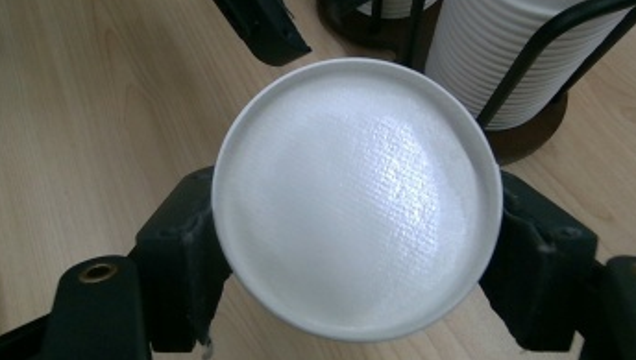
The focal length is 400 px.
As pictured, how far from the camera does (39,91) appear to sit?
0.293m

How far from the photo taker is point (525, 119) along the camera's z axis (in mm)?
234

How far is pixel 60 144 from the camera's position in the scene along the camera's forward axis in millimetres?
276

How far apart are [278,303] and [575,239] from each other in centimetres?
5.2

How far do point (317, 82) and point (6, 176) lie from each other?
0.936 feet

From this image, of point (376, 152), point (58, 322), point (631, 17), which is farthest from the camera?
point (631, 17)

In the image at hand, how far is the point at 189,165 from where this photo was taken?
0.262 meters

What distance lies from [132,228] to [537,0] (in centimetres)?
24.4

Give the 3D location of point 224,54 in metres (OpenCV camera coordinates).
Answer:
(-0.068, -0.092, 0.290)

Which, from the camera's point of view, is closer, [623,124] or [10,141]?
[623,124]

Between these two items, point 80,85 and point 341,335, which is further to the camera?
point 80,85

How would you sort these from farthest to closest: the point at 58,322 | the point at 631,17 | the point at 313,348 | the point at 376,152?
1. the point at 313,348
2. the point at 631,17
3. the point at 376,152
4. the point at 58,322

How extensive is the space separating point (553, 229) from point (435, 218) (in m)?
0.020

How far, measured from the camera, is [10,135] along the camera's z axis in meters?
0.282

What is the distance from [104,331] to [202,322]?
2.2 cm

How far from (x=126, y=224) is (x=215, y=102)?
3.89 inches

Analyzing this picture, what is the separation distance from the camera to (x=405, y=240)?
0.253ft

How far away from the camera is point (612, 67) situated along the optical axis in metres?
0.261

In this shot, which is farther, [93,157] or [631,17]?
[93,157]

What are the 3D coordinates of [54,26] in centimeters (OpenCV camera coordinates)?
(-21.1, -12.3, 31.4)

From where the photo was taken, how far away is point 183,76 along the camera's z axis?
287 mm

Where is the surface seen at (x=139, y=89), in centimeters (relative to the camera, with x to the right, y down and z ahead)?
(-12.9, -6.5, 28.6)

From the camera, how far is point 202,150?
265 millimetres
